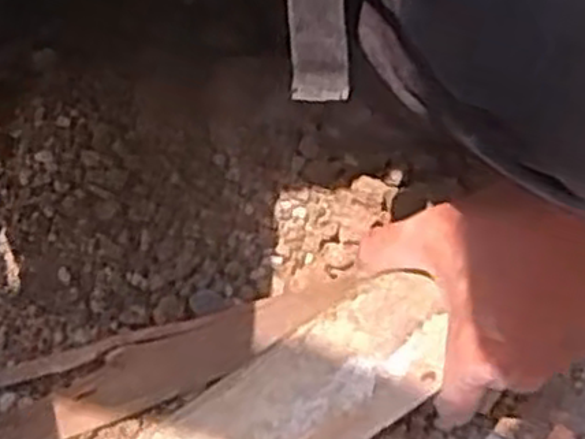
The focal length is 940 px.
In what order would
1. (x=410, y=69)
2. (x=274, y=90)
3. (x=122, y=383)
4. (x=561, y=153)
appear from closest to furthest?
(x=561, y=153), (x=410, y=69), (x=122, y=383), (x=274, y=90)

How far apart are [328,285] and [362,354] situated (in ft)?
0.297

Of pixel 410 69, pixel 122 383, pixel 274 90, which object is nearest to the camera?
pixel 410 69

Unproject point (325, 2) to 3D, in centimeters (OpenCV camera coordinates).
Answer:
(1.3, -8.5, 36.4)

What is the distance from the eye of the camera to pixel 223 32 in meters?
0.616

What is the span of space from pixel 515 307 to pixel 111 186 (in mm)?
261

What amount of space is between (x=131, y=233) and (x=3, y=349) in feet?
0.332

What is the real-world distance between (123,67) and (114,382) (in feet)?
0.697

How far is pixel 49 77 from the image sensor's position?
61.2 cm

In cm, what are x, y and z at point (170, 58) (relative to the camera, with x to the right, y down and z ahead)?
(-8.1, -10.7, 61.4)

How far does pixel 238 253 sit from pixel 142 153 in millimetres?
89

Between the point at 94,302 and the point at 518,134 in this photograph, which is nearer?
the point at 518,134

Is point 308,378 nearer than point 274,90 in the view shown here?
Yes

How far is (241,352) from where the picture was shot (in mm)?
545

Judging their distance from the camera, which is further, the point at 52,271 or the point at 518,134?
the point at 52,271

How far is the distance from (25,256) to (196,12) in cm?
20.2

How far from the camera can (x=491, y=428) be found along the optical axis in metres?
0.555

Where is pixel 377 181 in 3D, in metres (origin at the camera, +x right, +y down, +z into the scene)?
(0.052, -0.024, 0.576)

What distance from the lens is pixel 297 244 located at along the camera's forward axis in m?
0.573

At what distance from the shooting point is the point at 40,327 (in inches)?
21.42

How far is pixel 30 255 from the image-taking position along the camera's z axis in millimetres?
565

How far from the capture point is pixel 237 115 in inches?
23.23

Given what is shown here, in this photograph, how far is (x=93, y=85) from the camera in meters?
0.610
